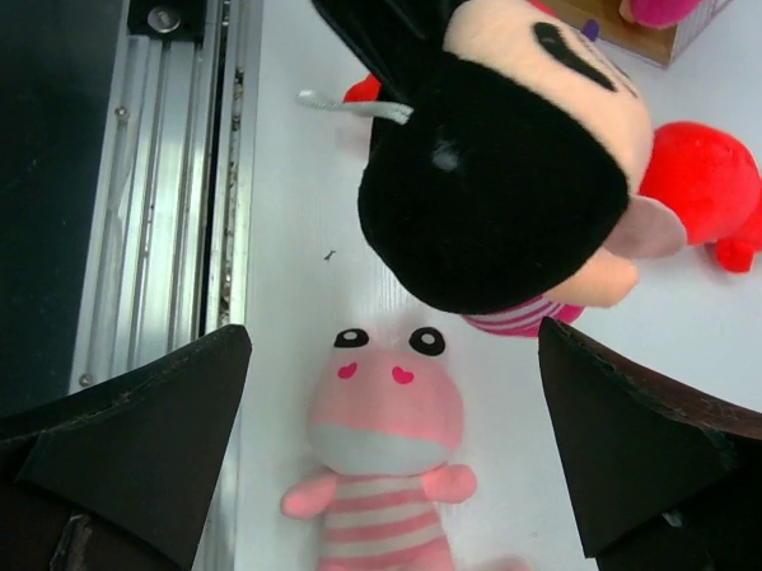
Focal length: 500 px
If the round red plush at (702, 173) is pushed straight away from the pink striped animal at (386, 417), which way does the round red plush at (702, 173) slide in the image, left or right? right
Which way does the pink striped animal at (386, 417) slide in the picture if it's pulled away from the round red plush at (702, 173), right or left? left
